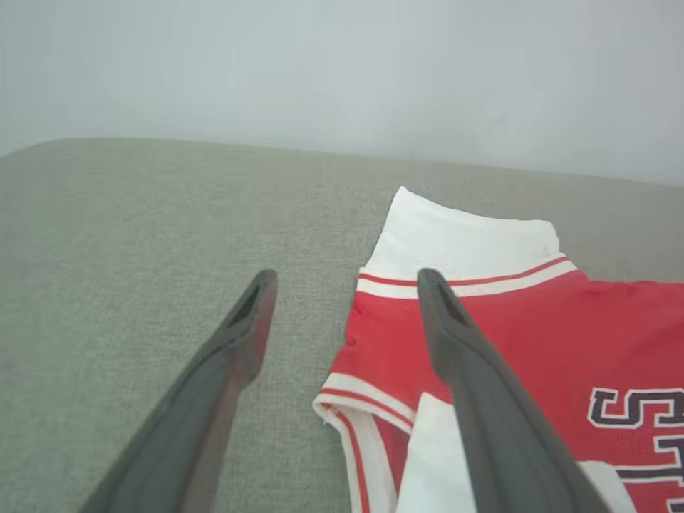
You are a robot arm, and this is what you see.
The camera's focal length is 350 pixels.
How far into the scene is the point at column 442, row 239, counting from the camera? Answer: about 278 millimeters
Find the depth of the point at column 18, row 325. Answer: about 199 millimeters
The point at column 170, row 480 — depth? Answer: about 54 millimeters
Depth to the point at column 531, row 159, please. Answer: about 572 millimeters
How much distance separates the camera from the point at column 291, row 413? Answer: about 175 millimeters
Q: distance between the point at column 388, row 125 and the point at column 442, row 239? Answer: about 306 millimeters
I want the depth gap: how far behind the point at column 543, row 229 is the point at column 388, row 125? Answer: about 228 millimeters
